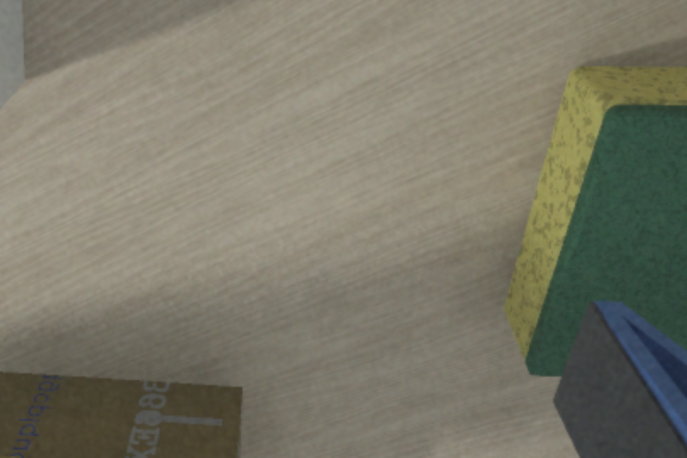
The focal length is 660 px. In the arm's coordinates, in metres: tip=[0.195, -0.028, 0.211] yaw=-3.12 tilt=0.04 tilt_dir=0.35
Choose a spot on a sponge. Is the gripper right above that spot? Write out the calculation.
Sponge: pixel (670, 202)
Where the gripper would land: (279, 53)
Error right in the picture ≈ 0.098 m
Error up in the picture ≈ -0.026 m
Picture right, in the arm's axes = (cos(yaw), sin(yaw)) = (cos(-3.12), sin(-3.12)) = (-1.000, -0.022)
Picture up, in the arm's axes = (-sin(yaw), cos(yaw)) = (0.022, -1.000)
Move = error right · picture right + error up · picture up = 0.098 · (-1.000, -0.022) + (-0.026) · (0.022, -1.000) = (-0.099, 0.024) m
New position = tip + move = (0.195, -0.028) + (-0.099, 0.024) = (0.096, -0.004) m
Length of the move = √((-0.099)² + 0.024²) = 0.102 m
Lined up (within 0.02 m)? 0.102 ≥ 0.02, so no
